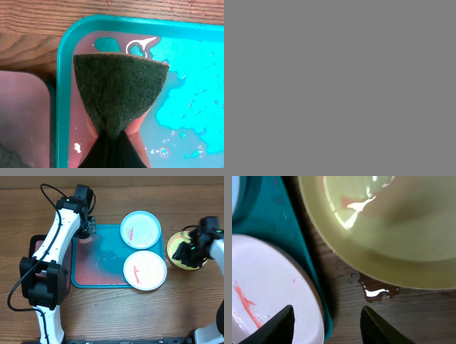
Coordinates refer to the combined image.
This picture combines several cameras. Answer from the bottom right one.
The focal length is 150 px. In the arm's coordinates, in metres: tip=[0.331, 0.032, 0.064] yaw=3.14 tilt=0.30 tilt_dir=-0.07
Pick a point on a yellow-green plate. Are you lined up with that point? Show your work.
Yellow-green plate: pixel (402, 227)
Where the gripper would land: (347, 266)
Offset right in the image ~ 0.045 m
Offset up in the image ~ 0.044 m
Image right, in the arm's axes = (cos(yaw), sin(yaw)) = (cos(3.14), sin(3.14)) = (-1.000, 0.002)
Image up, in the arm's axes = (-sin(yaw), cos(yaw)) = (-0.002, -1.000)
Move = offset right * image right + offset up * image up = 0.045 * (-1.000, 0.002) + 0.044 * (-0.002, -1.000) = (-0.045, -0.044) m
Goal = tip + move = (0.331, 0.032) + (-0.045, -0.044) = (0.286, -0.012) m
Distance to move = sqrt((-0.045)**2 + (-0.044)**2) = 0.063 m
Lined up (within 0.02 m)? 0.063 >= 0.02, so no
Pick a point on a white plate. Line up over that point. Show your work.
White plate: pixel (248, 283)
Where the gripper would land: (347, 266)
Offset right in the image ~ -0.134 m
Offset up in the image ~ -0.043 m
Image right, in the arm's axes = (cos(yaw), sin(yaw)) = (cos(3.14), sin(3.14)) = (-1.000, 0.002)
Image up, in the arm's axes = (-sin(yaw), cos(yaw)) = (-0.002, -1.000)
Move = offset right * image right + offset up * image up = -0.134 * (-1.000, 0.002) + (-0.043) * (-0.002, -1.000) = (0.134, 0.043) m
Goal = tip + move = (0.331, 0.032) + (0.134, 0.043) = (0.465, 0.075) m
Distance to move = sqrt(0.134**2 + 0.043**2) = 0.141 m
Already lined up (within 0.02 m)? 0.141 >= 0.02, so no
